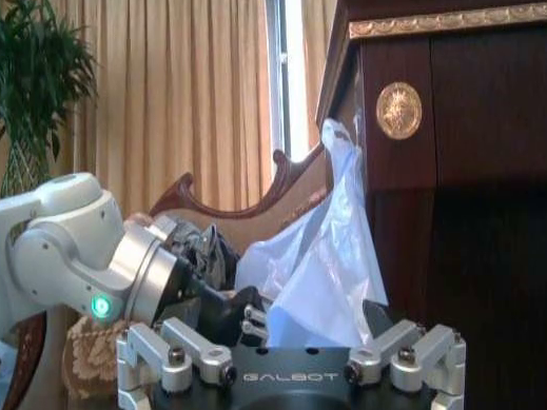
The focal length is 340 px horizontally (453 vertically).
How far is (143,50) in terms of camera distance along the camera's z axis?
8.810 ft

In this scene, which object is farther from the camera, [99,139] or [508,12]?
[99,139]

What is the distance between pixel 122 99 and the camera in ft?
8.835

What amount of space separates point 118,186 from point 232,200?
0.920 meters

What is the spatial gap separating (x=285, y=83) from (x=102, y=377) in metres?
2.071

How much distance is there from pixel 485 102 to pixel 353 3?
0.492 feet

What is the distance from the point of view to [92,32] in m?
2.697

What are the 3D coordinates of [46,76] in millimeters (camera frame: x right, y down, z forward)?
(-1359, -578, 1987)

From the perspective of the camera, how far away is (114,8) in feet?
8.850

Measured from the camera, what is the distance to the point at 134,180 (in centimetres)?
270.3

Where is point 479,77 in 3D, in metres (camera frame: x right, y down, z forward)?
(0.204, -0.095, 0.345)

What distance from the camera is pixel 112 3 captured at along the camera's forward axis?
2.699m

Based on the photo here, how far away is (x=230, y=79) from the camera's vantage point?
8.661ft

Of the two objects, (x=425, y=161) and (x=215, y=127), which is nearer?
(x=425, y=161)

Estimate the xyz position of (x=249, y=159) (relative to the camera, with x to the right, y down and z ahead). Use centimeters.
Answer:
(-18.9, -26.2, 263.9)

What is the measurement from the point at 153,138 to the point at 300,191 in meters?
1.340

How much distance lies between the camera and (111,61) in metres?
2.694

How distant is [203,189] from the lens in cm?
267.7

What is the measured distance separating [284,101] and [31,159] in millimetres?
1715

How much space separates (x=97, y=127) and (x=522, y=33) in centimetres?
290.1

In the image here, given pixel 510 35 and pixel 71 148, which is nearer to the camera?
pixel 510 35
